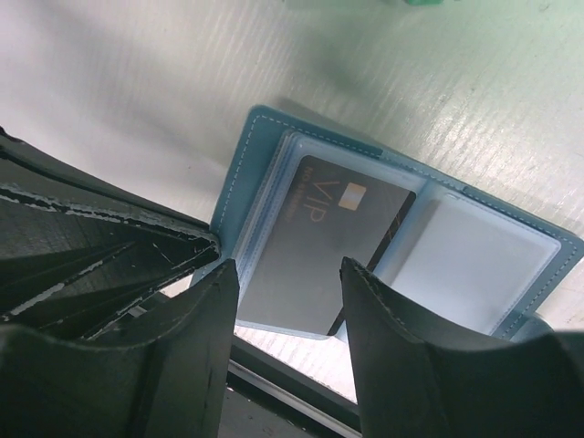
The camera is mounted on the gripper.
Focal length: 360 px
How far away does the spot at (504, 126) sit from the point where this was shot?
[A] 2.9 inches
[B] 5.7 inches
B
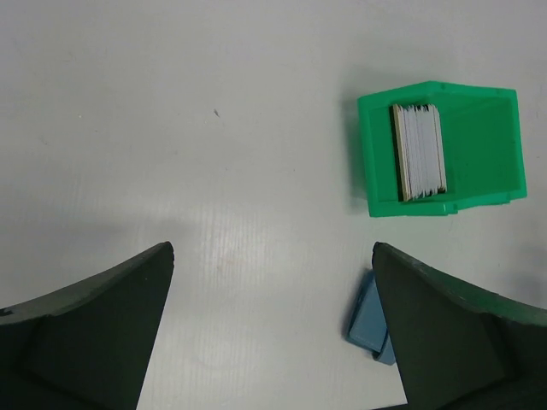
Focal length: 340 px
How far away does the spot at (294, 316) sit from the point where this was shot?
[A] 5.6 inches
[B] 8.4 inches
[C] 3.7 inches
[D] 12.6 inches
D
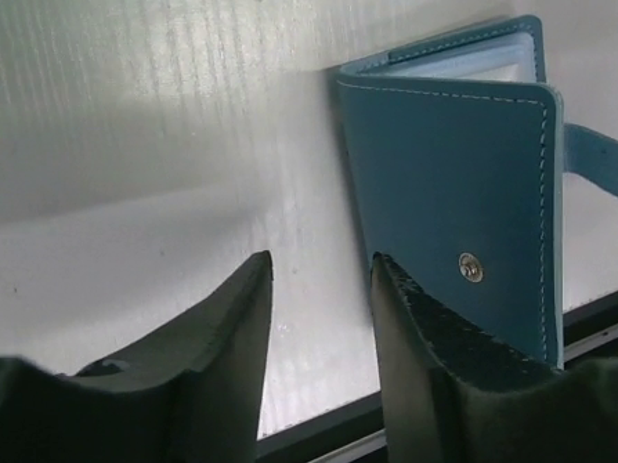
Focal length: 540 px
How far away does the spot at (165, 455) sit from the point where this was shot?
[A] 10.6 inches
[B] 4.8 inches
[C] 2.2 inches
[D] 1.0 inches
C
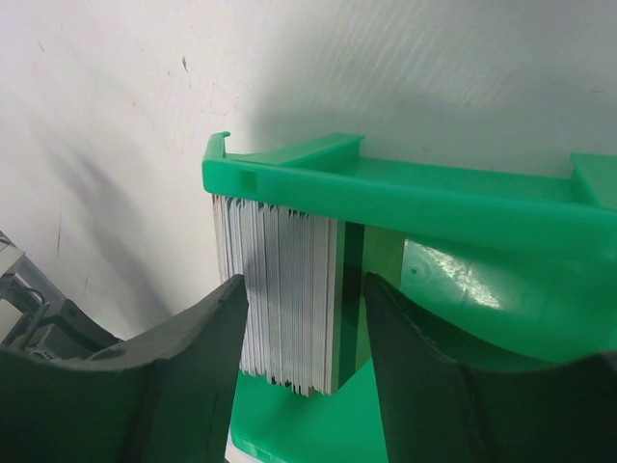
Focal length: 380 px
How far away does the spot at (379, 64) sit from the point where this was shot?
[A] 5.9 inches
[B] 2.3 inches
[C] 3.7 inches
A
